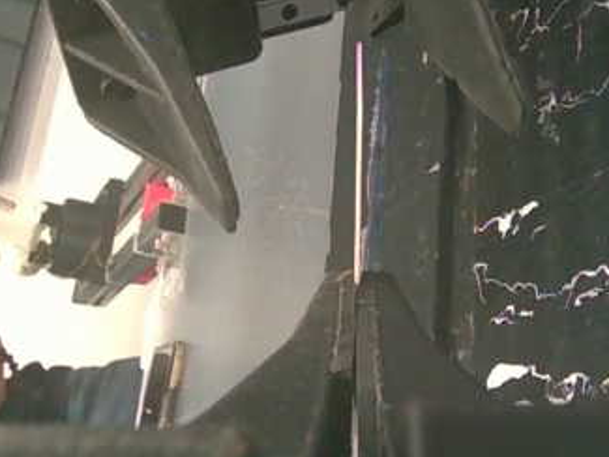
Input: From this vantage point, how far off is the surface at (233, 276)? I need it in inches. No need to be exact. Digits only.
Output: 27
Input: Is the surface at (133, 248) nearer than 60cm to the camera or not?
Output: No
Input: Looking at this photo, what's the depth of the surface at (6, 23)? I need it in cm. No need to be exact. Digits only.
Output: 240
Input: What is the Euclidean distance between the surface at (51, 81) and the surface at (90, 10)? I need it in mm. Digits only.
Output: 2316
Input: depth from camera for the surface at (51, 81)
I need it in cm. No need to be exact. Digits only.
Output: 241
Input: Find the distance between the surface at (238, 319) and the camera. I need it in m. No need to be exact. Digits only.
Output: 0.64
